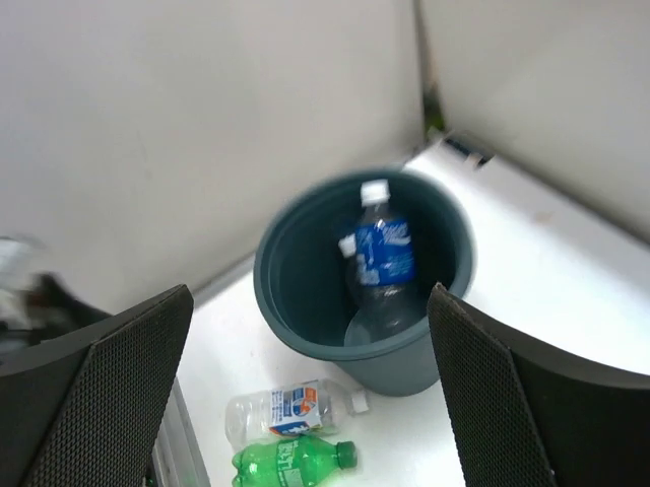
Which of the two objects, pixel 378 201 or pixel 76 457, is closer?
pixel 76 457

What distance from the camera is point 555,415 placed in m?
0.068

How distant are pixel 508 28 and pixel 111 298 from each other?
808 mm

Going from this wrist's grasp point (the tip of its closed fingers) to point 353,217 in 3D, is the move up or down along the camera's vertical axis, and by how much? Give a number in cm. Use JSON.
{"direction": "up", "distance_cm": 5.7}

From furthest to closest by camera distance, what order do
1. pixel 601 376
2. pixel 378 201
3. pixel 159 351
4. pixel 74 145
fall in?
pixel 74 145 > pixel 378 201 > pixel 159 351 > pixel 601 376

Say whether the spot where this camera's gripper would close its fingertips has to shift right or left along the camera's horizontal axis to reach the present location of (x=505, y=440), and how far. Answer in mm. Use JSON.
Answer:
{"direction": "right", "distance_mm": 46}

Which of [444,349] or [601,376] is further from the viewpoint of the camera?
[444,349]

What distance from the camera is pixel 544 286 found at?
0.576 metres

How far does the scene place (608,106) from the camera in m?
0.485

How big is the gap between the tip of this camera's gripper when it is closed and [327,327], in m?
0.417

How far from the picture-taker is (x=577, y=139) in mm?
560

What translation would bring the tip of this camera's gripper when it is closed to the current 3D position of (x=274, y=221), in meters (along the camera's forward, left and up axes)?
(0.323, 0.054, 0.050)

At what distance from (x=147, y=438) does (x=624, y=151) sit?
61.5 cm

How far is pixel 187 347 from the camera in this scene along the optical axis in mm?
715

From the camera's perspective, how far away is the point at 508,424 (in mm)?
85

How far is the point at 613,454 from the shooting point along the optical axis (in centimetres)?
5.8

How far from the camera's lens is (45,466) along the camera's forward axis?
74mm

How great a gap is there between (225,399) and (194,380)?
75 mm

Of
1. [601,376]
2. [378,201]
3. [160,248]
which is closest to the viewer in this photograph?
[601,376]

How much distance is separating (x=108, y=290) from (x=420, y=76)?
0.725 m

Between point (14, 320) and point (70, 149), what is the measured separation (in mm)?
317

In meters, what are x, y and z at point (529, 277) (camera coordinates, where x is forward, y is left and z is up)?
(0.591, -0.306, -0.042)

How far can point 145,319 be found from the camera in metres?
0.113

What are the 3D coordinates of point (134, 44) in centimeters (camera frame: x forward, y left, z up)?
(50.7, 24.6, 26.5)

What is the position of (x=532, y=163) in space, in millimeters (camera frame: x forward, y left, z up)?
(680, -357, 148)

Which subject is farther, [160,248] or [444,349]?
[160,248]

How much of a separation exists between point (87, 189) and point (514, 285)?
0.660m
